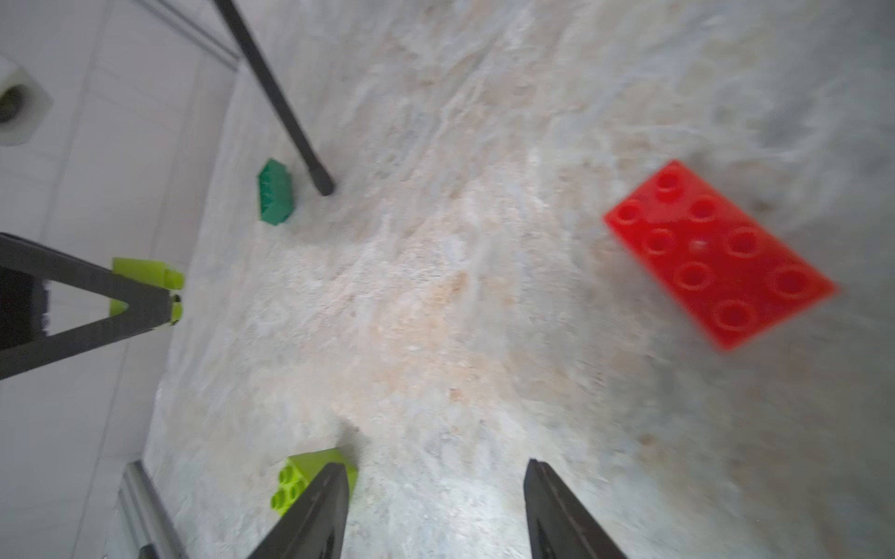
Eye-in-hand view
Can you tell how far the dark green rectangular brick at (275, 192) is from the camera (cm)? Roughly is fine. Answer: 33 cm
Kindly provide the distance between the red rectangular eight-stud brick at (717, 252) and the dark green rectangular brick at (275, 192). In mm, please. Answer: 359 mm
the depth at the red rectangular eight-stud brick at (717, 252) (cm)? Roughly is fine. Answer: 11 cm
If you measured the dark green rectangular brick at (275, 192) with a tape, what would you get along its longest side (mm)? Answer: 70 mm
